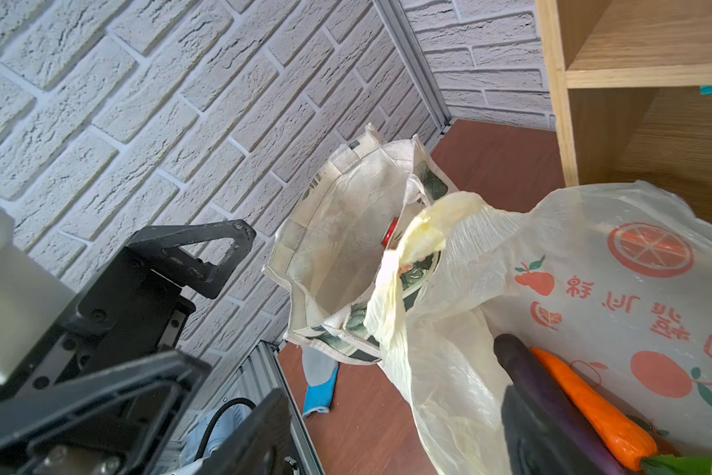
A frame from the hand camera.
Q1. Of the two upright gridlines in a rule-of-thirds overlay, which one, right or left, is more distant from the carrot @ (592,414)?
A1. left

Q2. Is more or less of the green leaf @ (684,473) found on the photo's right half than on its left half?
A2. more

